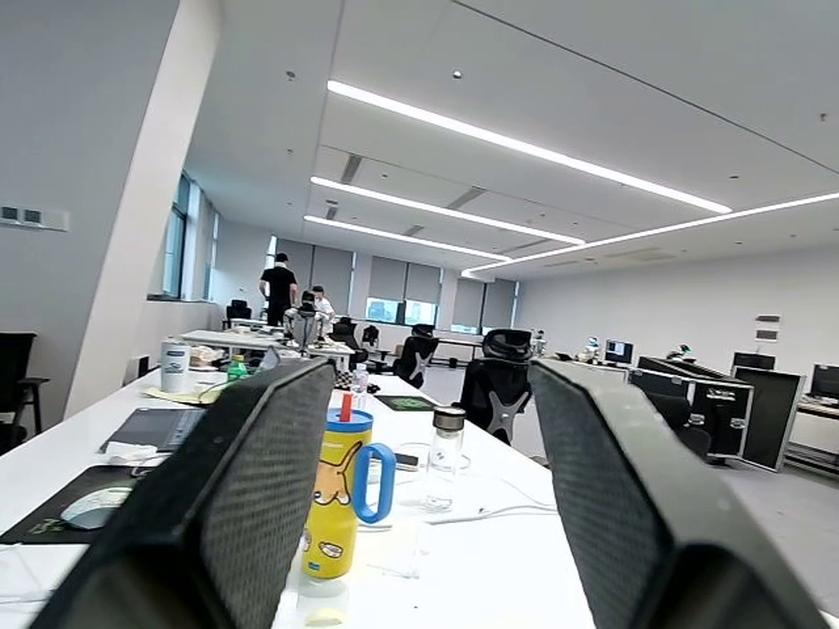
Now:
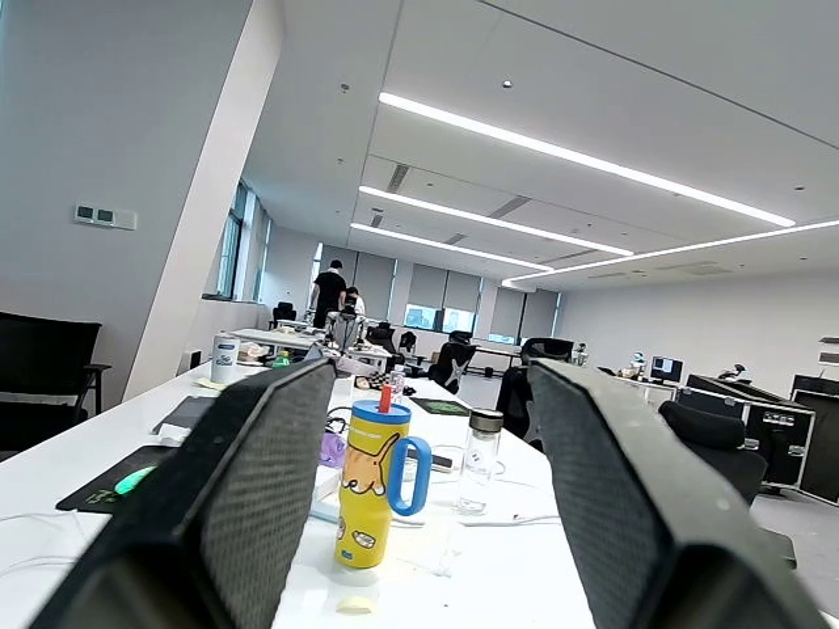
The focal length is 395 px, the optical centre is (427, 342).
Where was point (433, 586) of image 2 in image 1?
[402, 589]
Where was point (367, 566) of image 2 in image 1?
[335, 576]
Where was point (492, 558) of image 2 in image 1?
[459, 555]
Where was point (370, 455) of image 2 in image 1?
[333, 465]
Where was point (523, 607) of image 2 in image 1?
[491, 600]
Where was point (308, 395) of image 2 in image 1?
on the gripper
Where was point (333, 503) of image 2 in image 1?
hidden
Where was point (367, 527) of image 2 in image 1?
[333, 537]
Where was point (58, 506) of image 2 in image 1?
[1, 540]
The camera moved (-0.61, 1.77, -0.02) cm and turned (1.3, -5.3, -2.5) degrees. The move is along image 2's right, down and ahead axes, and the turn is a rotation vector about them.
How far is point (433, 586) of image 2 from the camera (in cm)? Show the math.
Same point in image 1: (402, 589)
Lens distortion: small
With the camera's turn undone = (402, 589) rotated by (-1.3, 5.3, 2.5) degrees = (427, 600)
Disparity in y = 600 − 586 = 14 px
Pixels from centre = 600 − 342 = 258 px
Depth = (focal length × move down − pixels from centre × move ahead) ÷ disparity = (395 × 1.77 − 258 × (-0.02)) ÷ 14 = (699.15 − (-5.16)) ÷ 14 = 704.31 ÷ 14 = 50.3 cm
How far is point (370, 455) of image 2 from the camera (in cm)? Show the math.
Same point in image 1: (333, 465)
Lens distortion: small
With the camera's turn undone = (333, 465) rotated by (-1.3, 5.3, 2.5) degrees = (365, 469)
Disparity in y = 469 − 455 = 14 px
Pixels from centre = 469 − 342 = 127 px
Depth = (focal length × move down − pixels from centre × move ahead) ÷ disparity = (395 × 1.77 − 127 × (-0.02)) ÷ 14 = (699.15 − (-2.54)) ÷ 14 = 701.69 ÷ 14 = 50.1 cm
